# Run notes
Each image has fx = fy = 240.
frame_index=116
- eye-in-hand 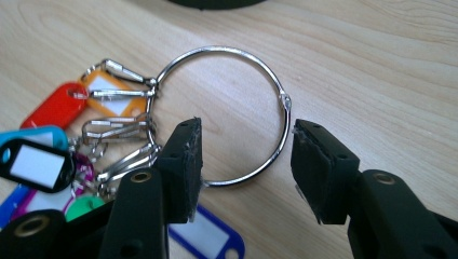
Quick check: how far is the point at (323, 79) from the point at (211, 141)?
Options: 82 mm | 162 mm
82 mm
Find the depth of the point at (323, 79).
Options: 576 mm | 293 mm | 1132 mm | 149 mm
149 mm
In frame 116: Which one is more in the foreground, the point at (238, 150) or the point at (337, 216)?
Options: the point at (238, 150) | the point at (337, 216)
the point at (337, 216)
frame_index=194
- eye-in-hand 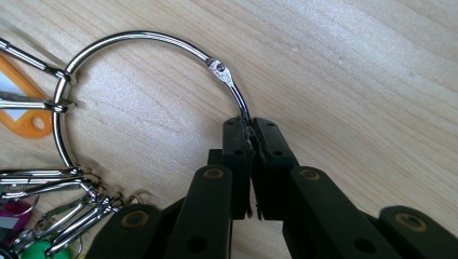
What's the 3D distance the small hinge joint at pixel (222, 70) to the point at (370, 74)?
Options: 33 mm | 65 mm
65 mm
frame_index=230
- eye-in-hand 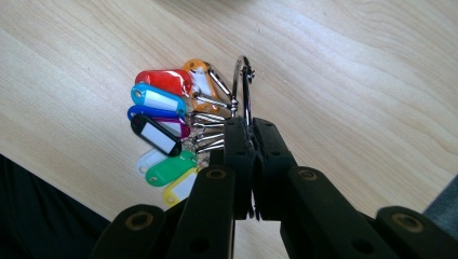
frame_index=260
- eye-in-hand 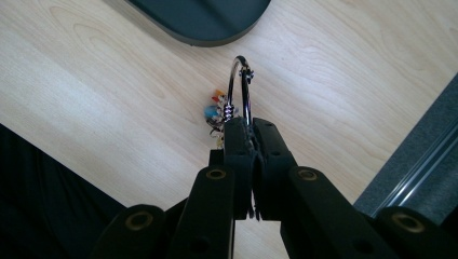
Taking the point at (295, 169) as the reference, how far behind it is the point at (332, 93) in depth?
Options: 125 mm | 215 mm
215 mm
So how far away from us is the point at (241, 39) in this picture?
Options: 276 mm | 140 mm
276 mm
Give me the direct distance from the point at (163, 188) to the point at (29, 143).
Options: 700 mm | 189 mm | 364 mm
189 mm
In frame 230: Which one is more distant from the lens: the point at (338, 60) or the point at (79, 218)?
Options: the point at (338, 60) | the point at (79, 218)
the point at (79, 218)
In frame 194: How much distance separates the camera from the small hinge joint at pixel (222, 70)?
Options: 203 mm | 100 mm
100 mm
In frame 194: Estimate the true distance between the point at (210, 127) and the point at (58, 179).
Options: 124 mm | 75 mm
75 mm
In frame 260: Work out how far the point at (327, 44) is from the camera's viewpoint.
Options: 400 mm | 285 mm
285 mm
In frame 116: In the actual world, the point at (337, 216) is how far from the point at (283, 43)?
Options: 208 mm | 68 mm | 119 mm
119 mm
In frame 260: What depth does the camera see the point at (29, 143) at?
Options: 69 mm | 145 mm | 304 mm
304 mm
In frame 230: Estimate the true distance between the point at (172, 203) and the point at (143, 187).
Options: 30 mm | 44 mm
30 mm
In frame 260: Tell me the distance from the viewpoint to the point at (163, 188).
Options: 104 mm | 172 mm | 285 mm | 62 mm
285 mm
